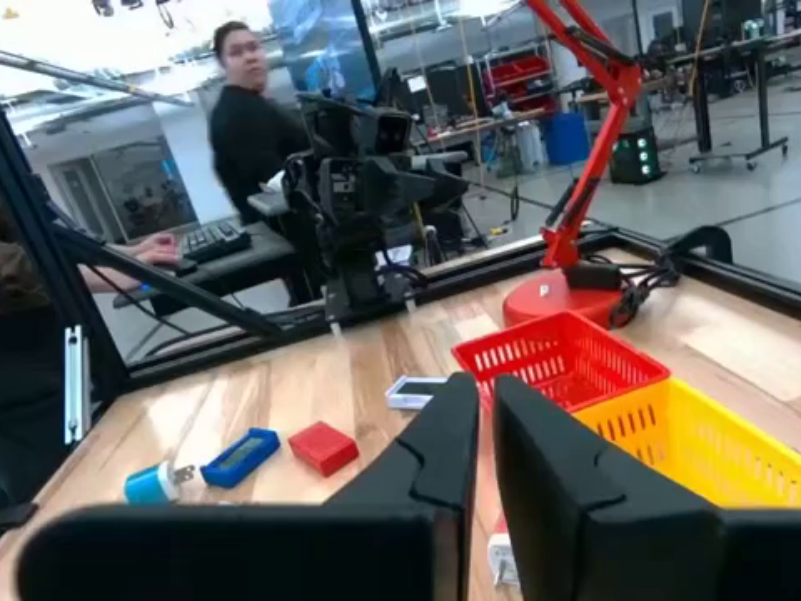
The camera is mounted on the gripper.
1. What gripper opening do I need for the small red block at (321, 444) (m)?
0.037 m
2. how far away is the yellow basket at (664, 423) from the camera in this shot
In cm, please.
34.0 cm
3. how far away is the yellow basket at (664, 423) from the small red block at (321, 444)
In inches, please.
10.6 in
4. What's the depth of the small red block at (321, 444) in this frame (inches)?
17.9 in
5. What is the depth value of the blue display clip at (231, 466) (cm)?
45.6 cm
